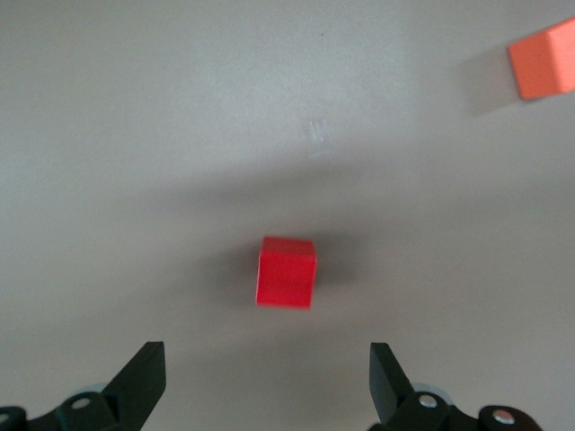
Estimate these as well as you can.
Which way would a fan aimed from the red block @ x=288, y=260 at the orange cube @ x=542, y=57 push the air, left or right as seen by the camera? right
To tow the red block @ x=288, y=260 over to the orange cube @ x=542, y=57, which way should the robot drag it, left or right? right
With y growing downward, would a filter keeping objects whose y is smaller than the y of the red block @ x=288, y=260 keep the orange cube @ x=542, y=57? yes
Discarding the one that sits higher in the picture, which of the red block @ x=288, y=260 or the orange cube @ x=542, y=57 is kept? the red block
